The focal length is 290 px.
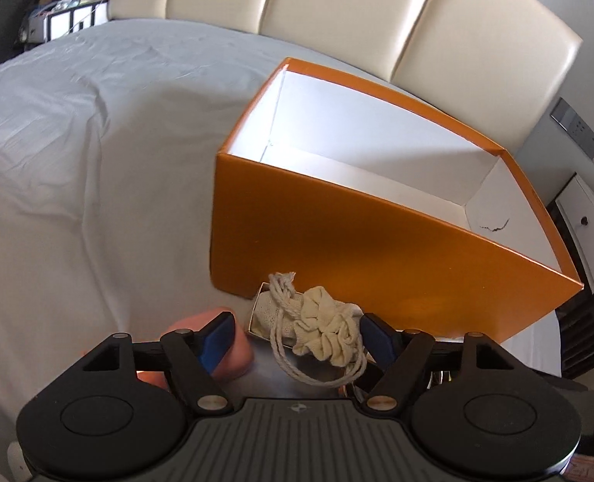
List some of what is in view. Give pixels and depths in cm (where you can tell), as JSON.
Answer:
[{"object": "white nightstand", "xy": [582, 224]}, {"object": "white sheet", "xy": [83, 166], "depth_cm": 24.7}, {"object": "cream drawstring pouch", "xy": [324, 325], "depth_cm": 12.9}, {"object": "open orange box", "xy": [374, 243], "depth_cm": 15.2}, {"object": "cream padded headboard", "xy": [335, 28], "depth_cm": 69.3}]

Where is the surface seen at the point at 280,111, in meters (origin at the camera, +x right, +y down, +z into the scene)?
(-0.020, -0.151, 0.313)

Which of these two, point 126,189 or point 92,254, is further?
point 126,189

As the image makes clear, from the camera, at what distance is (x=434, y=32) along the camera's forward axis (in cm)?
57.9

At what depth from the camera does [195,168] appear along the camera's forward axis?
0.286 m

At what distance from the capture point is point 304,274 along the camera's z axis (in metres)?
0.181

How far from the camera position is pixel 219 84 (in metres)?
0.448

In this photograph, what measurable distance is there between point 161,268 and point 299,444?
0.622 feet

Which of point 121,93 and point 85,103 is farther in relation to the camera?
point 121,93

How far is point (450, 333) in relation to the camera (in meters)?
0.218

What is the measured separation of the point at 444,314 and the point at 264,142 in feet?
0.811

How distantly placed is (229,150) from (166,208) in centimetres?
14.0

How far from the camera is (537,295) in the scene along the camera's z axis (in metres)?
0.162

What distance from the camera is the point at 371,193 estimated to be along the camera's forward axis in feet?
1.090

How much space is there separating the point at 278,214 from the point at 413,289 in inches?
3.96

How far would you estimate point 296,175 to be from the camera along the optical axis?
129 mm

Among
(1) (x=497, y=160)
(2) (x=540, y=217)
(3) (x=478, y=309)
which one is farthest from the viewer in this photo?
(1) (x=497, y=160)

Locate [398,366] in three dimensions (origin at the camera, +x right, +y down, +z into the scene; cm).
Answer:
(3.0, 3.7, 7.5)
